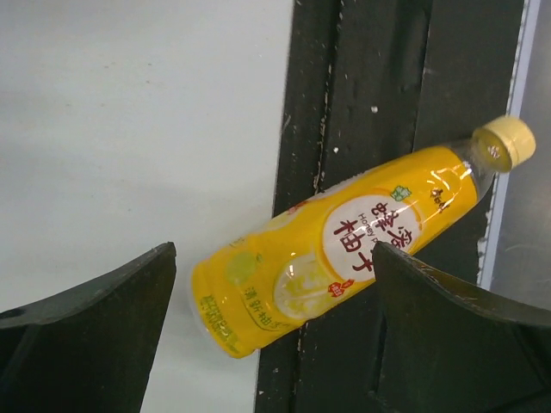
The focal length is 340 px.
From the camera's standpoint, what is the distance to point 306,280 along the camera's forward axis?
0.18 m

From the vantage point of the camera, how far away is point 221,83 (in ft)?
0.80

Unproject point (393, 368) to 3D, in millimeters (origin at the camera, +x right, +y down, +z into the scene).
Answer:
(87, 120, 251)

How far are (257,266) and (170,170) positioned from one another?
11.4 cm

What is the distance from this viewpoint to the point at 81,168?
0.26 m

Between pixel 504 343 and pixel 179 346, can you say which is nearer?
pixel 504 343

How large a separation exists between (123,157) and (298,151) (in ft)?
0.43

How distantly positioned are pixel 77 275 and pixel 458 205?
0.923ft

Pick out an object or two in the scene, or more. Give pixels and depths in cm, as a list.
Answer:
- yellow plastic bottle (336, 250): 18.1 cm
- black rail (362, 86): 23.3 cm

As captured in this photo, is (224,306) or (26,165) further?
(26,165)

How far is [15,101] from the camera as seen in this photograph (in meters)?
0.26

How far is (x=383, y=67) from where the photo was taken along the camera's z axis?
9.04 inches

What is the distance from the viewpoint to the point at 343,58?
0.759 ft

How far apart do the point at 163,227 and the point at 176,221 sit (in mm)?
12

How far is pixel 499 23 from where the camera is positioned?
0.22 m

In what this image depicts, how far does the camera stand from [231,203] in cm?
25.3

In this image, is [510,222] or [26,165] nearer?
[510,222]

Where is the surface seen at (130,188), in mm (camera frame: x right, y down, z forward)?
(-114, -16, 257)
